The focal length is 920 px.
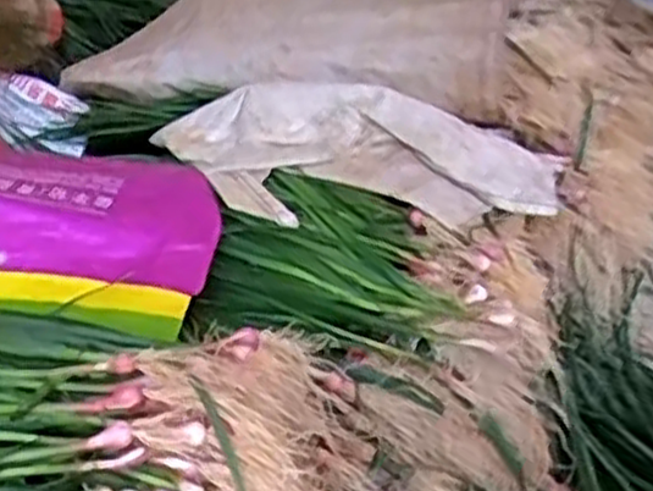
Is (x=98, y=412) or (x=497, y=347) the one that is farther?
(x=497, y=347)

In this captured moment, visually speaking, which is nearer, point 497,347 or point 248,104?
point 497,347

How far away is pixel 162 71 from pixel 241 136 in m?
0.148

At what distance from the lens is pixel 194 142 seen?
99.7 centimetres

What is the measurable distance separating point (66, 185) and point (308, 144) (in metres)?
0.254

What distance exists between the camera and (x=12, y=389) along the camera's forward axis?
56.2cm

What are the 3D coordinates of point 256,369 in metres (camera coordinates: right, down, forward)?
(-0.045, 0.080, 0.599)

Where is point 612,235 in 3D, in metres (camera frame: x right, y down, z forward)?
(0.293, -0.011, 0.951)

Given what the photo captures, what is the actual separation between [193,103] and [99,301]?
13.34 inches

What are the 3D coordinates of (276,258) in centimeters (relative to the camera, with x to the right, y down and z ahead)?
(-4.6, 1.2, 85.0)

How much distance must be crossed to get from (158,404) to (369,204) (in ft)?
1.296

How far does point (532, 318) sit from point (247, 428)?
0.366m

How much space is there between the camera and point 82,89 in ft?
3.861

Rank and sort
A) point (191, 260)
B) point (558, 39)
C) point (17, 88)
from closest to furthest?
point (191, 260) → point (558, 39) → point (17, 88)

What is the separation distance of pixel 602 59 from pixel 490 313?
35.7cm

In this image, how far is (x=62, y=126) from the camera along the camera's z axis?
3.908ft

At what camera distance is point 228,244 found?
860 millimetres

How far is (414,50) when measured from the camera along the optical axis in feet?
3.038

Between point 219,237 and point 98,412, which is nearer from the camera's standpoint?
point 98,412

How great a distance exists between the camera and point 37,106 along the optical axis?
3.866 ft

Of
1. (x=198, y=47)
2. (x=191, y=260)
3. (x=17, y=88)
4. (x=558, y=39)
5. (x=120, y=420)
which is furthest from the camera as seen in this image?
(x=17, y=88)

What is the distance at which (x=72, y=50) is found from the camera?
133.6 centimetres

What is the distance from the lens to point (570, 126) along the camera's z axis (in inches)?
36.13
